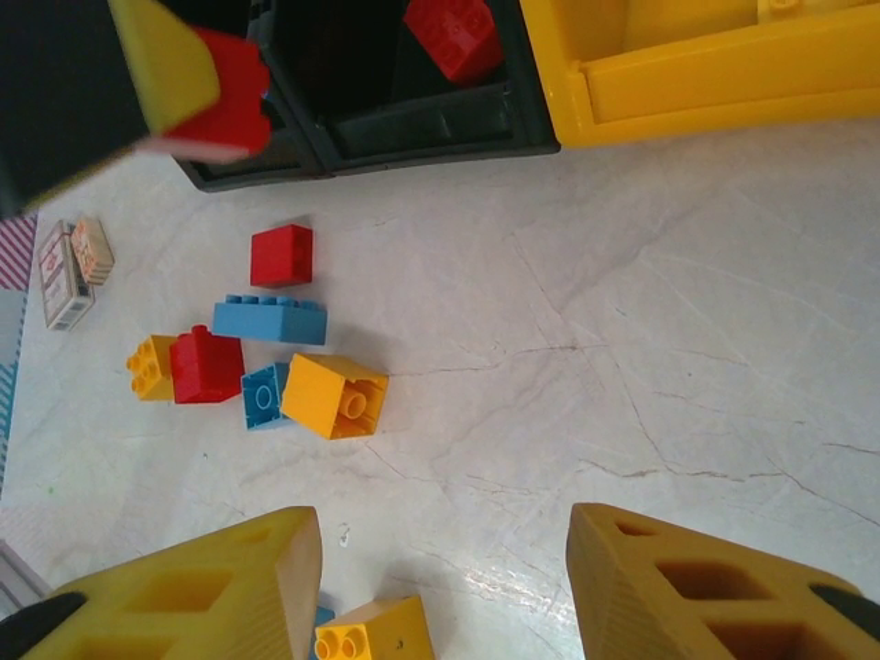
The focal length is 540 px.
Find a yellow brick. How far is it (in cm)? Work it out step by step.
Position in the image: (334, 395)
Endpoints: (287, 385), (380, 409)
Size in the image = sqrt((380 - 287)^2 + (409 - 385)^2) = 96 px
Actual size ≈ 4.8 cm
Depth = focal length * actual size / size in the image = 540 * 4.8 / 96 = 27.0 cm
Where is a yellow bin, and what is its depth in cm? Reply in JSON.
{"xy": [637, 69], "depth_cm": 16.8}
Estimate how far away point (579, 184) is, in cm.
22.3
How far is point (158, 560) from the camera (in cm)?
7.1
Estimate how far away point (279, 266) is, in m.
0.309
